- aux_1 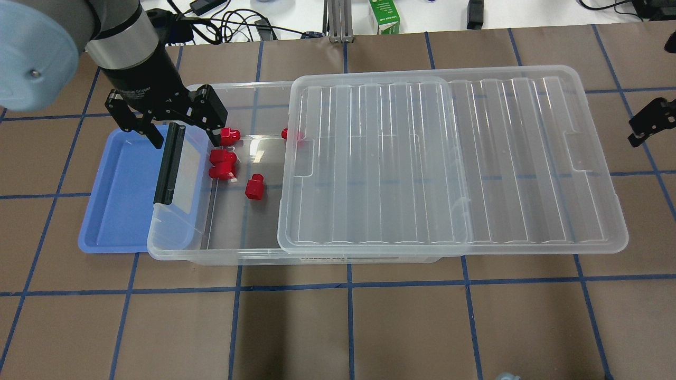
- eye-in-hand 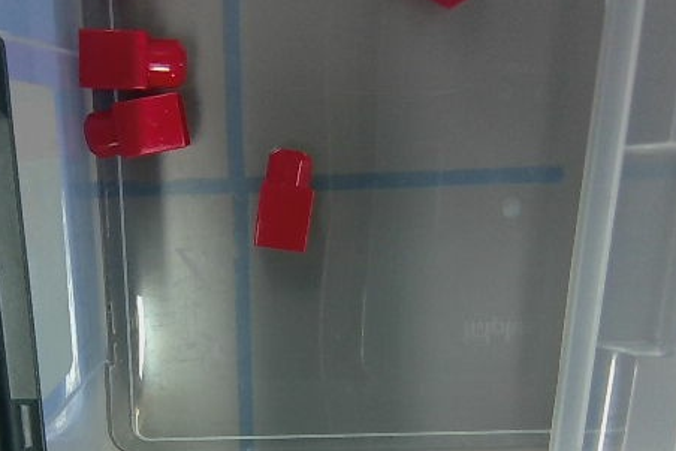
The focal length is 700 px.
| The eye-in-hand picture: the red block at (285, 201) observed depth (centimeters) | 41.2 |
